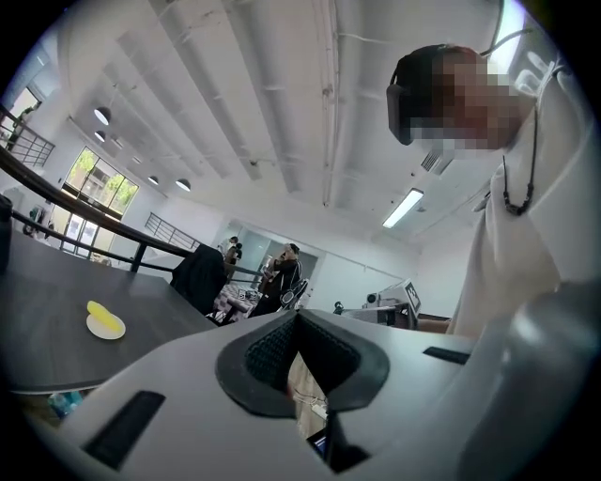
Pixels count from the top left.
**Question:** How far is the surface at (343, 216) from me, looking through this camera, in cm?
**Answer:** 345.2cm

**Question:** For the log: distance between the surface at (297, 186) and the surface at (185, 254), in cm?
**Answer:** 302.6cm

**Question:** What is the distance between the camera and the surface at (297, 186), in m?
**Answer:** 3.502m

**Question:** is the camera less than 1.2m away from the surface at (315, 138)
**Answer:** No

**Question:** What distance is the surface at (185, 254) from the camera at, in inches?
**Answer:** 41.1in

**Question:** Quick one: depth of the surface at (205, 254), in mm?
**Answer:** 1110mm

